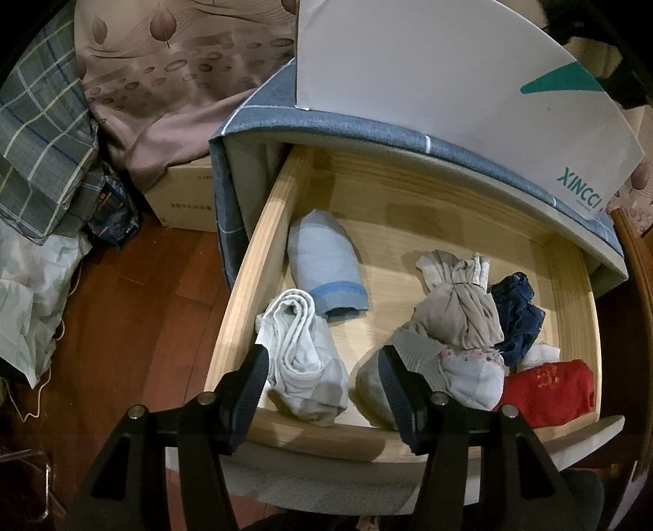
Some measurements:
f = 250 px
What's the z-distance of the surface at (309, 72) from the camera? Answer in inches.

4.6

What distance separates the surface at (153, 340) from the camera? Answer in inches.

19.8

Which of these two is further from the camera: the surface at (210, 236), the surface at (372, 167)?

surface at (210, 236)

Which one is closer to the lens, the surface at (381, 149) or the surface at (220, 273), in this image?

surface at (381, 149)

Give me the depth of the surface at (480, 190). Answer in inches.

5.6

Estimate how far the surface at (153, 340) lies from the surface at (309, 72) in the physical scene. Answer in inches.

24.7

